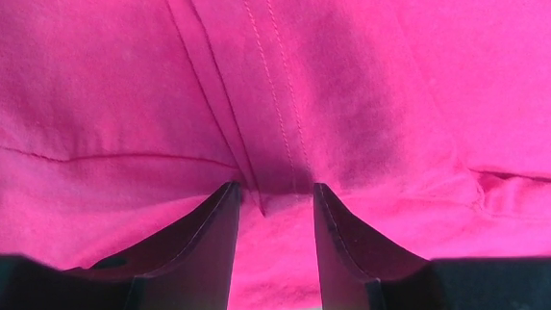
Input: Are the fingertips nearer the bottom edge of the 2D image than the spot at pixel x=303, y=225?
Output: no
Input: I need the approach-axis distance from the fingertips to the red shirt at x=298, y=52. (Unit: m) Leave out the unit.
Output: 0.027
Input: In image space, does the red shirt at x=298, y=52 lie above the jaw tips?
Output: yes
